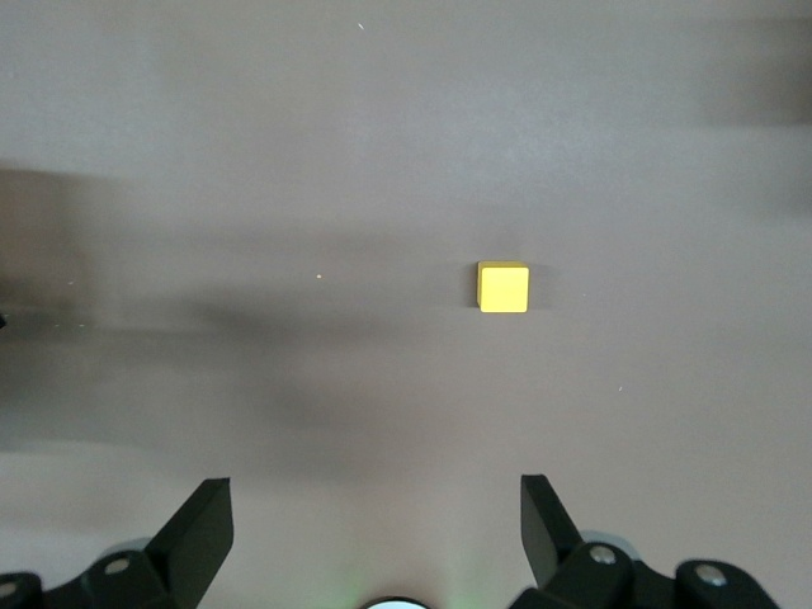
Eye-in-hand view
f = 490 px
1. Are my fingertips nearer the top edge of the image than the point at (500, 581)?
yes
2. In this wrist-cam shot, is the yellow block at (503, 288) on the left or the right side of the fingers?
right
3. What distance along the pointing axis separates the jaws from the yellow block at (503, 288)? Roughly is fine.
37 cm
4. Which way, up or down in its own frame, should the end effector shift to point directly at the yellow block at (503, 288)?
up
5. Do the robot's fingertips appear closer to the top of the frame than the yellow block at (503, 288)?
no
